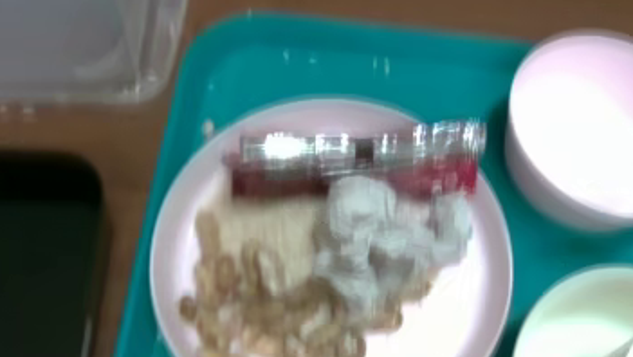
the surface at x=446, y=58 distance to camera ... 382 millimeters
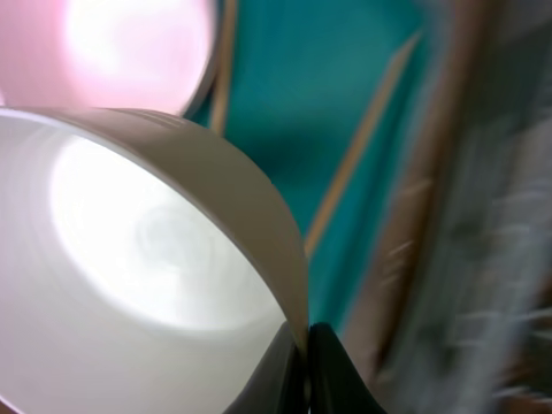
the surface at x=77, y=262 distance to camera ... 145 millimeters
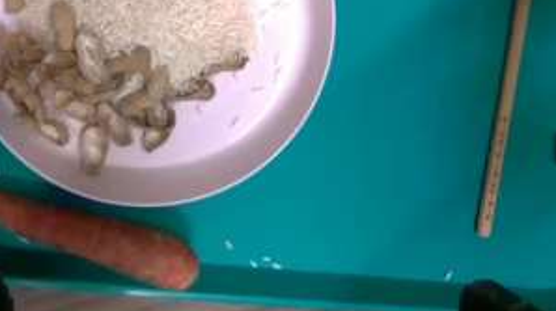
the surface at x=8, y=58 distance to camera ... 284 millimeters
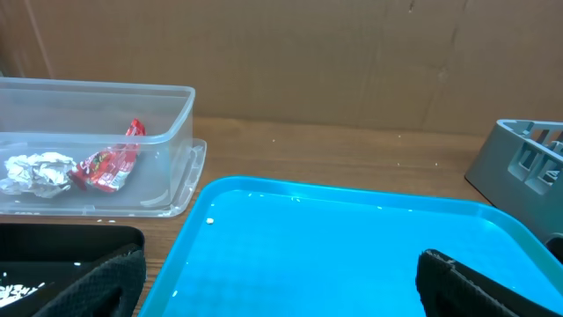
the surface at x=303, y=22 distance to camera ... 522 millimeters
